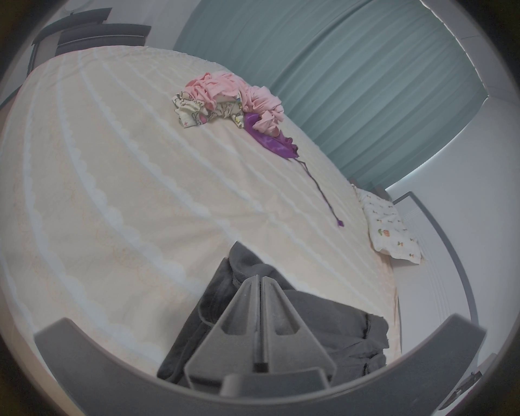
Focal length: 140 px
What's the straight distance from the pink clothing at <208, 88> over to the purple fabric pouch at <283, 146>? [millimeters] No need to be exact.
264
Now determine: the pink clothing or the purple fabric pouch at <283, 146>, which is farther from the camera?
purple fabric pouch
